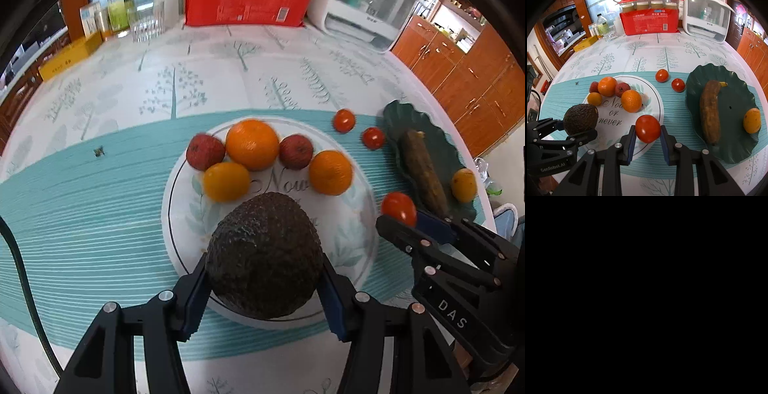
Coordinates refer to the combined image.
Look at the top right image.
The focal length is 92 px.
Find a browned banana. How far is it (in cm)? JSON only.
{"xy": [709, 111], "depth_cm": 11.6}
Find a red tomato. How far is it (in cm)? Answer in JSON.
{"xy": [648, 128], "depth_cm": 10.3}
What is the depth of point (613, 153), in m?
0.066
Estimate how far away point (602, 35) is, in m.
0.443
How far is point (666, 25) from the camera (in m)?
0.331
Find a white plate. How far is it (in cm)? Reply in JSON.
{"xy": [655, 93], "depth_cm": 18.9}
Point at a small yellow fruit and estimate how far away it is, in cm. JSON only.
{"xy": [594, 98], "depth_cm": 16.9}
